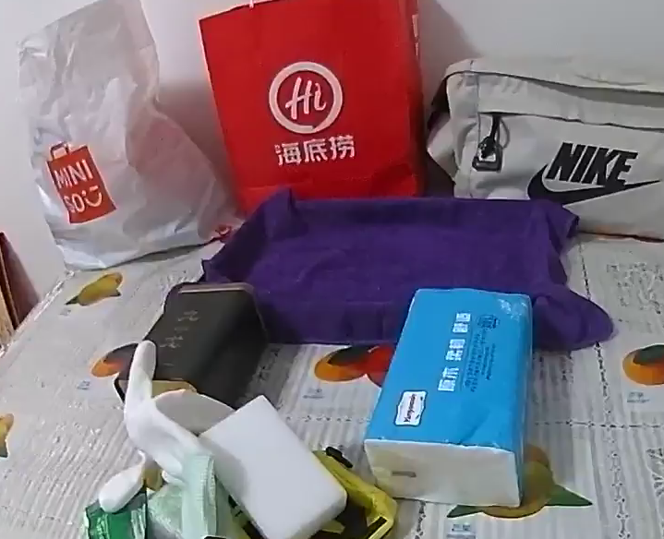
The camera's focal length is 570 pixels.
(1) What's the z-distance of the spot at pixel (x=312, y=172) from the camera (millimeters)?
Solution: 676
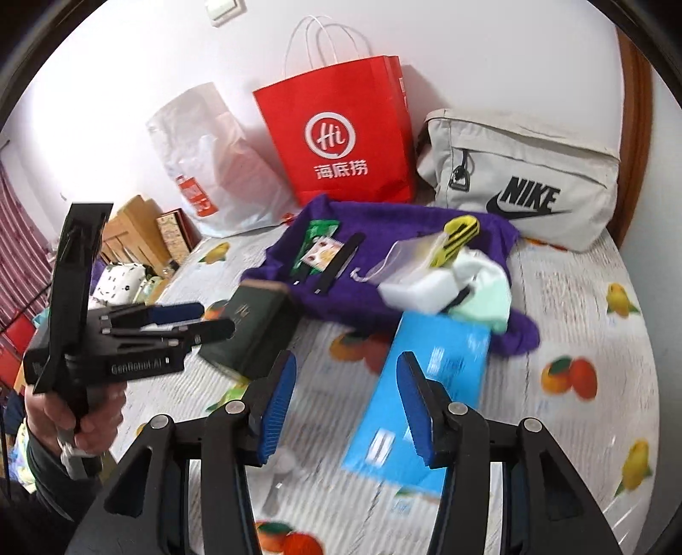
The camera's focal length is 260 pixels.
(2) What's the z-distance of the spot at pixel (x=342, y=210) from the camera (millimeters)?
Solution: 446
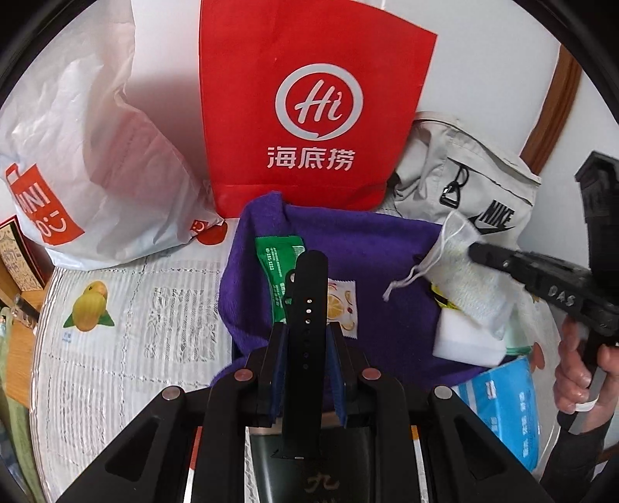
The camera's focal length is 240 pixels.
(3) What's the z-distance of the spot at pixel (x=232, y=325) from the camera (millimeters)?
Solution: 178
